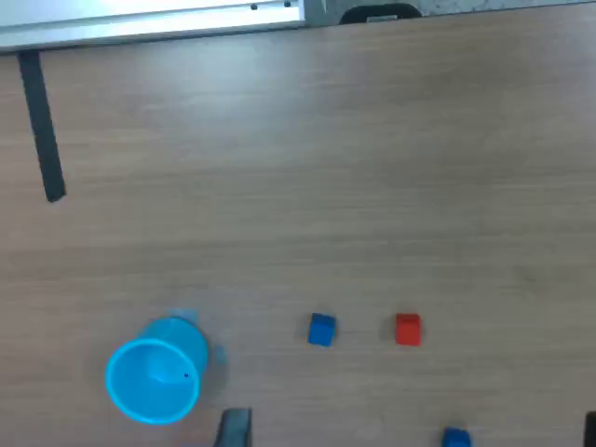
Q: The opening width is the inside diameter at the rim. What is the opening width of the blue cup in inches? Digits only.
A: 3.6
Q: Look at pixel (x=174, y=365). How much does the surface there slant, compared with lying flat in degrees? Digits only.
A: 0
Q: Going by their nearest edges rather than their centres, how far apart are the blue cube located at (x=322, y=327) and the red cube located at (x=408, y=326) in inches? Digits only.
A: 2.5
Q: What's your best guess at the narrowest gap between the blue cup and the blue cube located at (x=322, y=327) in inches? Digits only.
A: 4.4
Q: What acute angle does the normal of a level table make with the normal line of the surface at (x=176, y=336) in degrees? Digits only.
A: 83
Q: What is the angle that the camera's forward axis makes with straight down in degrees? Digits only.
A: 16
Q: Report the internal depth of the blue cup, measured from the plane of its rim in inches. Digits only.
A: 2.8
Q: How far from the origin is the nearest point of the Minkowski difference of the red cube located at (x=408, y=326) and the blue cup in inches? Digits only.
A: 8.1
